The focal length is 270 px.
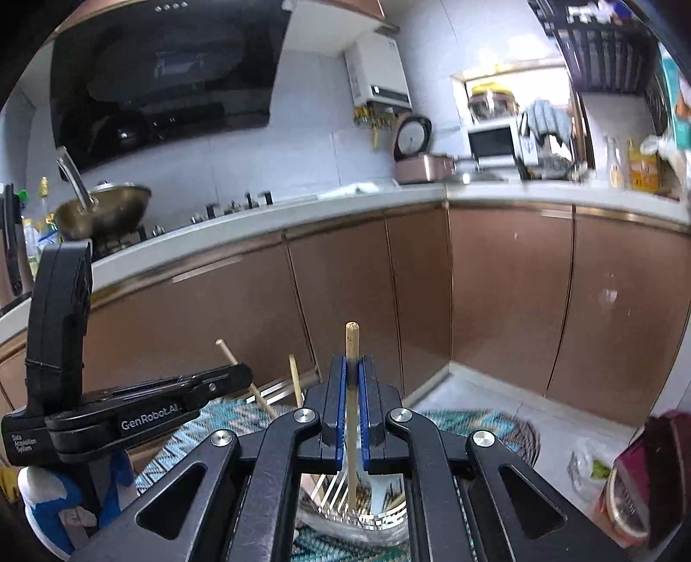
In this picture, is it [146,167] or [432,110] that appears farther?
[432,110]

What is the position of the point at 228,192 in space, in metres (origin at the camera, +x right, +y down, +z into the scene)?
(-0.487, -0.404, 0.921)

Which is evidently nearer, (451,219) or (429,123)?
(451,219)

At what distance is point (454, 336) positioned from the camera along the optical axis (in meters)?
1.021

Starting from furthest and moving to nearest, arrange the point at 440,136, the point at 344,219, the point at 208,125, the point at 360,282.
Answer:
the point at 440,136, the point at 208,125, the point at 360,282, the point at 344,219

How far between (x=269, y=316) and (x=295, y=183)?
0.764m

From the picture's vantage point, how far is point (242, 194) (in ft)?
3.139

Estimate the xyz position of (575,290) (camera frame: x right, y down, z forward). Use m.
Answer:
(0.650, -0.012, 0.573)

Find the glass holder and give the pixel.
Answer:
(359, 515)

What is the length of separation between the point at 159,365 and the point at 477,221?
950 millimetres

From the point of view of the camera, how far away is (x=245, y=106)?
78.1 cm

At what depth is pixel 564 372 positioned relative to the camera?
65.0cm

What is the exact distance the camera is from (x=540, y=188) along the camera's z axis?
56.9 centimetres

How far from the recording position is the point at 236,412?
437mm

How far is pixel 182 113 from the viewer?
0.630 metres

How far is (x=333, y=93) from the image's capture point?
1.080 meters

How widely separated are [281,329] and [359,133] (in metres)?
1.145

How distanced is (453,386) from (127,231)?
129.5 cm
